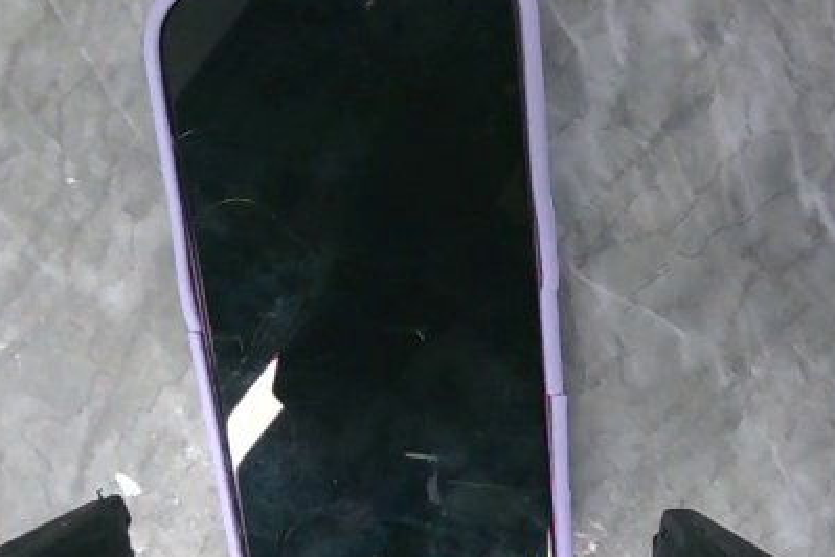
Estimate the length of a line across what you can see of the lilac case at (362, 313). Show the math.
True size ≈ 7.6 cm
Opposite edges: (189, 328), (558, 297)
Size in pixels = sqrt((558 - 189)^2 + (328 - 297)^2) = 370 px
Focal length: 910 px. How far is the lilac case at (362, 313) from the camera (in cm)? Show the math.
Distance from the camera = focal length * true size / size in pixels = 910 * 7.6 / 370 = 18.7 cm
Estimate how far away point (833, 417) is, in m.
0.188
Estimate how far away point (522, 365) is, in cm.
18.2
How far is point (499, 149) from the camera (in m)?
0.171
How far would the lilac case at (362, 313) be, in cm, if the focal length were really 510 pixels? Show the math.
Distance from the camera = focal length * true size / size in pixels = 510 * 7.6 / 370 = 10.5 cm
